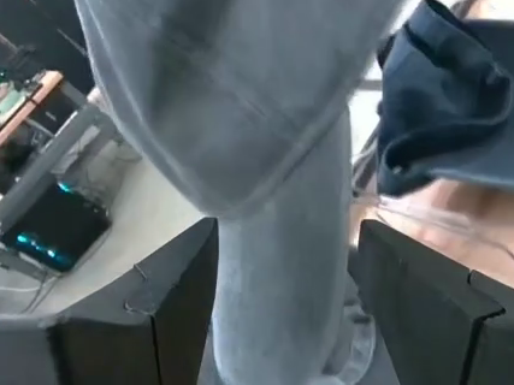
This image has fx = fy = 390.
Whether the grey cloth at pixel column 224, row 1 is to the gripper's right. Write 1 for yes and 0 for no.
Answer: 0
Which way, up or down in its own camera frame, should the end effector shift to point directly at the grey cloth at pixel column 224, row 1? Answer in a sentence.
Answer: In the camera picture, the vertical way to aim at the grey cloth at pixel column 224, row 1 is up.
How far back from the lens is the grey cloth at pixel column 224, row 1 in cm? No need to be exact. Answer in a sentence.
Answer: Measured from the camera, the grey cloth at pixel column 224, row 1 is 12 cm away.
